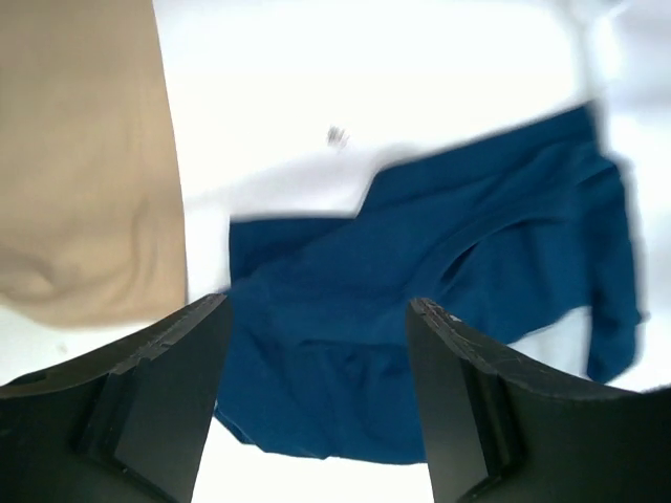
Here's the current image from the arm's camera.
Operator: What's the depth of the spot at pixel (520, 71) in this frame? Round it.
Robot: 41 cm.
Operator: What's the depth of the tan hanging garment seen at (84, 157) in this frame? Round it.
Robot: 34 cm.
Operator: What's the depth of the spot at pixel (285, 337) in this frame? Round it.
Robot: 30 cm.
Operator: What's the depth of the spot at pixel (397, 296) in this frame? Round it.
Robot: 35 cm.
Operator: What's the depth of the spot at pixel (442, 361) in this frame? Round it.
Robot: 11 cm.
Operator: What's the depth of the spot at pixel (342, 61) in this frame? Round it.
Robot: 38 cm.
